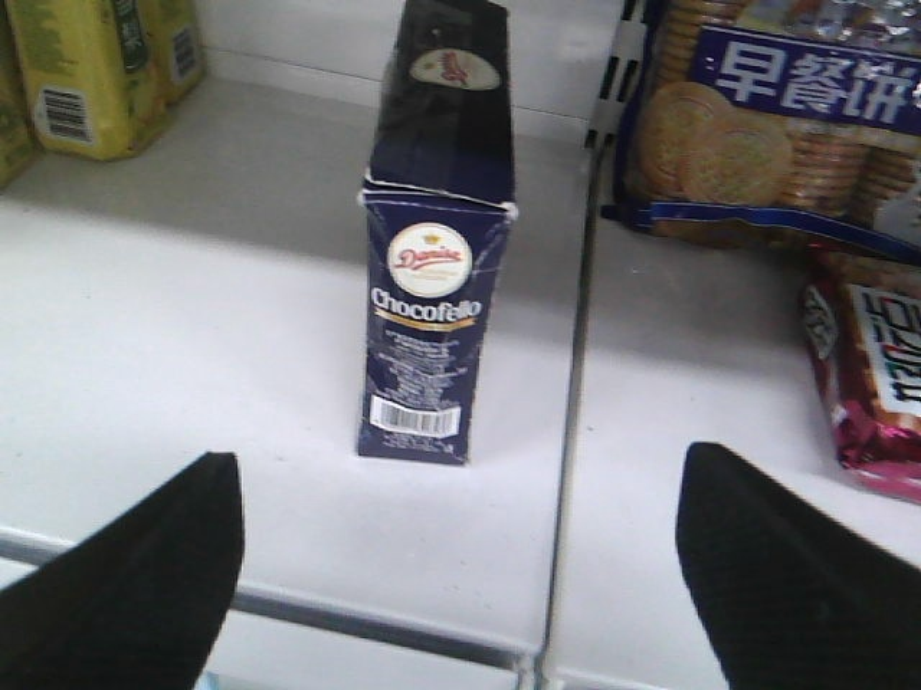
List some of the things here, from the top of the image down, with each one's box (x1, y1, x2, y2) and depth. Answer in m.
1. blue biscuit package: [358, 0, 517, 464]; 0.191 m
2. yellow carton: [6, 0, 167, 160]; 0.363 m
3. yellow carton: [140, 0, 204, 104]; 0.429 m
4. blue biscuit package: [603, 0, 921, 264]; 0.340 m
5. yellow carton: [0, 1, 37, 187]; 0.373 m
6. red snack packet: [802, 253, 921, 502]; 0.295 m

